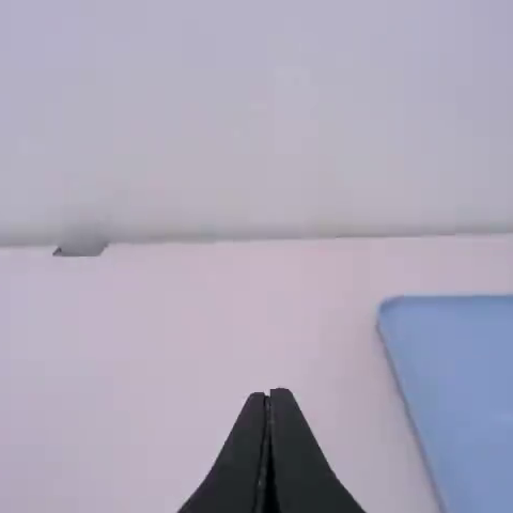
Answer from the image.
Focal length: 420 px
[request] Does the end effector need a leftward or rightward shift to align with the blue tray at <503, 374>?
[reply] Right.
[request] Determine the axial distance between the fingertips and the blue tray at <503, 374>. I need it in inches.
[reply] Roughly 8.2 in.
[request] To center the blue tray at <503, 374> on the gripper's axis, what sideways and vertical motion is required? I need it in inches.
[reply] 7.8 in to the right and 6.6 in down.
